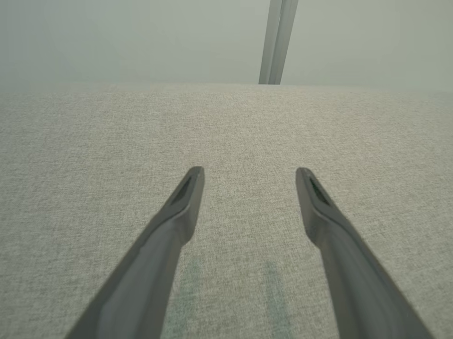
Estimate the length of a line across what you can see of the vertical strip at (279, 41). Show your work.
True span ≈ 7.2 cm
Edge pixels: (264, 40), (289, 43)
Apparent span = √((289 − 264)² + (43 − 40)²) = 25 px
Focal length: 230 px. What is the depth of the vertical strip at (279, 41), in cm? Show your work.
Depth = focal length × true span ÷ apparent span = 230 × 7.2 ÷ 25 = 66.2 cm
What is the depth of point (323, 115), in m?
0.301
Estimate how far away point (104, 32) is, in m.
0.529
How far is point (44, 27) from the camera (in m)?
0.495
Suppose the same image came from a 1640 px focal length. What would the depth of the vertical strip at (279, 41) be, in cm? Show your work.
Depth = focal length × true span ÷ apparent span = 1640 × 7.2 ÷ 25 = 472.3 cm
